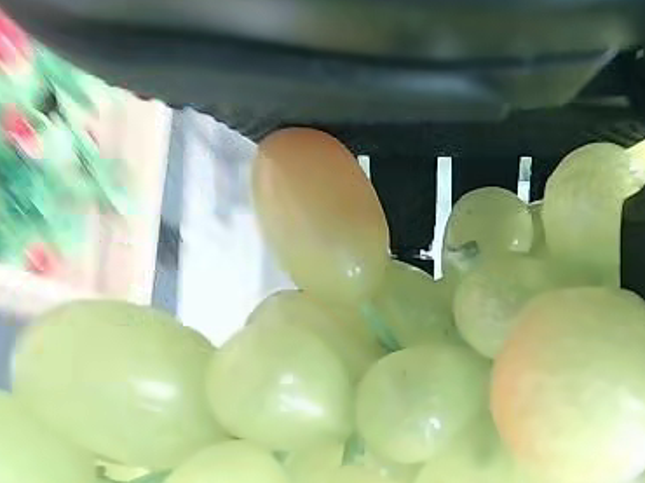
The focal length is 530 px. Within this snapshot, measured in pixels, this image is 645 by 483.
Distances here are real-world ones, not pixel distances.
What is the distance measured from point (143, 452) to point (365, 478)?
0.103 ft

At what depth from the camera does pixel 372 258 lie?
8.6 cm

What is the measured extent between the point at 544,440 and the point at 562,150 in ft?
0.164

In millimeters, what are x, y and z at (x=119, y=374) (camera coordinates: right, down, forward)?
(-27, 18, 78)

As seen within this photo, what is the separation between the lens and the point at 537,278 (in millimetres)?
81

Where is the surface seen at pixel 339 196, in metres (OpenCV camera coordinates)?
(0.003, -0.007, 0.085)

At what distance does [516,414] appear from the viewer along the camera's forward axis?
0.063 meters

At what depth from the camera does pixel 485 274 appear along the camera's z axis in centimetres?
8.3

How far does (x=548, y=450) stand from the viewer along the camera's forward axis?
2.34 inches

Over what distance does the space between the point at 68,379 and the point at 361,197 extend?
0.159ft

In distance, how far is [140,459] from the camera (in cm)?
7.8

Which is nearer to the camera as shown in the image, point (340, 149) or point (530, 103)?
point (530, 103)

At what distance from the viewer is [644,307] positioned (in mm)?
63

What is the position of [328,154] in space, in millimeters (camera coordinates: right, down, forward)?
(2, -14, 87)

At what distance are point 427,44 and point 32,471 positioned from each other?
0.072 metres

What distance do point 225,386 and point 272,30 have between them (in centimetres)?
4.7

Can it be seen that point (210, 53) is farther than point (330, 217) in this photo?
No

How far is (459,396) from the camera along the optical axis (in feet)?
0.251

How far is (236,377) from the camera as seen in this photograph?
77 mm
